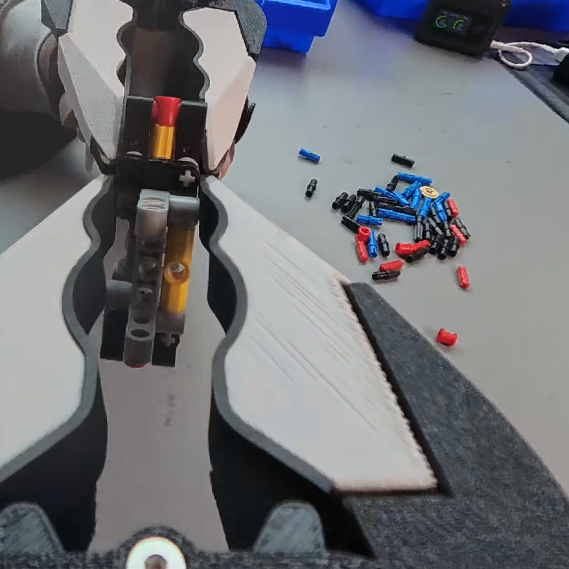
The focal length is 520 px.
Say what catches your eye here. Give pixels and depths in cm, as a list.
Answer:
- yellow beam (179, 267): 14.1 cm

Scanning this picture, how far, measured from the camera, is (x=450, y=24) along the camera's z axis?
57.9cm

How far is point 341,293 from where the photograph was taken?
0.099 meters

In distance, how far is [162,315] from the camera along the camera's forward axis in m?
0.143

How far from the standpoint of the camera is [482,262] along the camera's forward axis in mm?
364

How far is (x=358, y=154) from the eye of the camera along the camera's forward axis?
0.416m

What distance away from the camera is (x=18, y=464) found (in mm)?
61

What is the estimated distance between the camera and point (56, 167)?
0.317m
